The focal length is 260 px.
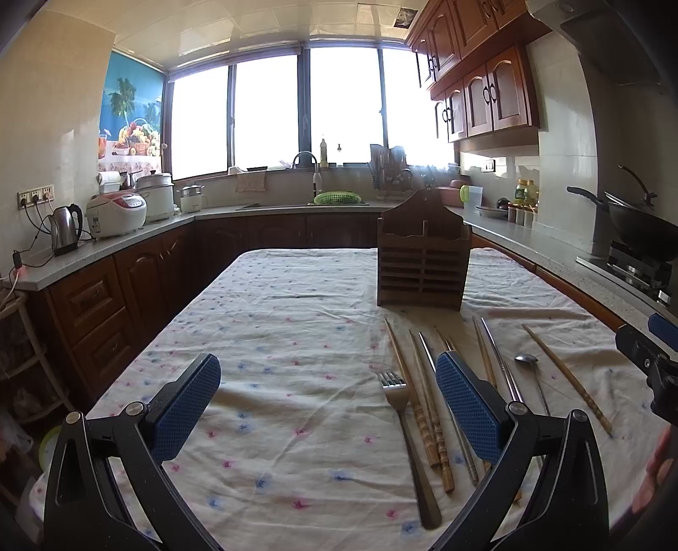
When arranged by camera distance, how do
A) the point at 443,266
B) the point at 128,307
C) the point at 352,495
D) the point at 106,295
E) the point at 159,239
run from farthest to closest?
the point at 159,239, the point at 128,307, the point at 106,295, the point at 443,266, the point at 352,495

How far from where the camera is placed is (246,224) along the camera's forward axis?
1451mm

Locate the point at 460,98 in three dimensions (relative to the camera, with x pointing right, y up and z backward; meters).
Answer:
(0.848, 1.136, -1.203)

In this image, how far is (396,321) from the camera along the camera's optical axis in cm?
36.0

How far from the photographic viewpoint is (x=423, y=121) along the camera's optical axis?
1.809 meters

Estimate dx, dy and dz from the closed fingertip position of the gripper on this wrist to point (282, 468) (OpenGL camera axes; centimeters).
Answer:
(-3.2, -10.7, -2.5)

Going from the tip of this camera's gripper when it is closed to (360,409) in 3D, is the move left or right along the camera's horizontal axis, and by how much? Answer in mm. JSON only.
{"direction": "right", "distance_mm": 31}

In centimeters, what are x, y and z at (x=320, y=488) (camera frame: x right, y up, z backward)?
(-0.4, -14.7, -14.0)

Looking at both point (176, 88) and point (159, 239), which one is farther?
point (176, 88)

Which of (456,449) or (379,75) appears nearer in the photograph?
(456,449)

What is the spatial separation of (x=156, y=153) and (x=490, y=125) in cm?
251.0

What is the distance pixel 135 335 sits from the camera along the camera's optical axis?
914 millimetres

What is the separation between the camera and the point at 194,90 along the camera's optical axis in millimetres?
1737

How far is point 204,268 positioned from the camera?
155.3 cm

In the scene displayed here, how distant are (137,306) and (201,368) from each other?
1179 mm

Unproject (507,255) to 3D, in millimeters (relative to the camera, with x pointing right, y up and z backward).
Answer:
(561, 70, -669)

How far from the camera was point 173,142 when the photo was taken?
6.265ft

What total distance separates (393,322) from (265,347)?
0.178 meters

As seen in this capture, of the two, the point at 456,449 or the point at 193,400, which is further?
the point at 456,449

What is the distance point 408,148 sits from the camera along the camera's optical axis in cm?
190.5

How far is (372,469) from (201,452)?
0.445 feet

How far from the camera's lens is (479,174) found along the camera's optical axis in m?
1.612

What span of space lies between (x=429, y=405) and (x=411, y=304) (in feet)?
0.698

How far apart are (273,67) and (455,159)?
5.816 feet

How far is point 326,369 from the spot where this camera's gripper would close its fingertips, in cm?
15.3

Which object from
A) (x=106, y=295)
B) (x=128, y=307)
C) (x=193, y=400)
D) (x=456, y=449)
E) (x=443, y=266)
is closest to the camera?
(x=193, y=400)

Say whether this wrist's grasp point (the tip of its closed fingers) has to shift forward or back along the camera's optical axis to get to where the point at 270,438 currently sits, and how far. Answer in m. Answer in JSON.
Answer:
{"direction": "forward", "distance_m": 0.053}
